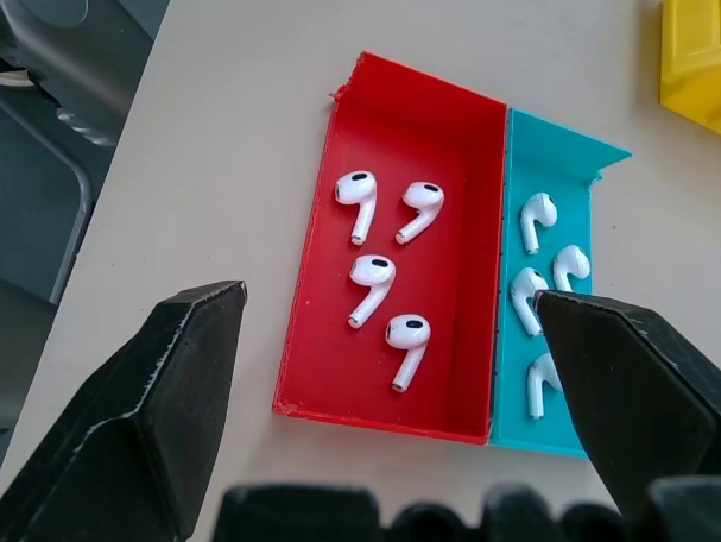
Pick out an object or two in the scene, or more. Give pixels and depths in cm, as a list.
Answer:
- earbuds [384,282]: 19.6 cm
- blue-and-red tray [461,164]: 23.5 cm

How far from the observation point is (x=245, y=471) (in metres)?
0.166

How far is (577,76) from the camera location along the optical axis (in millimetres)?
281

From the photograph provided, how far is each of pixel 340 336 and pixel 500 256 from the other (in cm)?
7.4

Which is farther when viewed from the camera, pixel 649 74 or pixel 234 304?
pixel 649 74

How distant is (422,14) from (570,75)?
0.321 feet

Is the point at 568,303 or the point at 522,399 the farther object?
the point at 522,399

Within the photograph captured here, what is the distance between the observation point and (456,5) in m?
0.267

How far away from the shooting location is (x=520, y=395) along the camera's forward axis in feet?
0.684

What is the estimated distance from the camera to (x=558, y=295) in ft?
0.306

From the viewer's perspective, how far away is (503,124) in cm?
21.5

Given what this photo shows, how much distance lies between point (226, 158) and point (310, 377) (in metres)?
0.098

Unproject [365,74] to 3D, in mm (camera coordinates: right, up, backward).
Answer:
(2, 86, -205)

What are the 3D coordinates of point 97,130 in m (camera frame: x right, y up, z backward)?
(-0.232, 0.125, -0.413)

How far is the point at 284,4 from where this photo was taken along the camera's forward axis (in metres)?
0.231

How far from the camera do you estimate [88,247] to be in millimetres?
174

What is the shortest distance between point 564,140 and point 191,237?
182 millimetres

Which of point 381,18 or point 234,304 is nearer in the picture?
point 234,304
